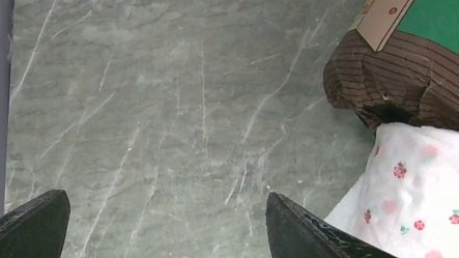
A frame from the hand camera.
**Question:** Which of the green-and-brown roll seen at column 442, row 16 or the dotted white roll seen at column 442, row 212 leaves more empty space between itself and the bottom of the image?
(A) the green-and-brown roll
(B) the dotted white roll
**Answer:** A

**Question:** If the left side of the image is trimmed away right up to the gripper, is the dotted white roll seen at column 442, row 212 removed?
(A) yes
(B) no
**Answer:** B

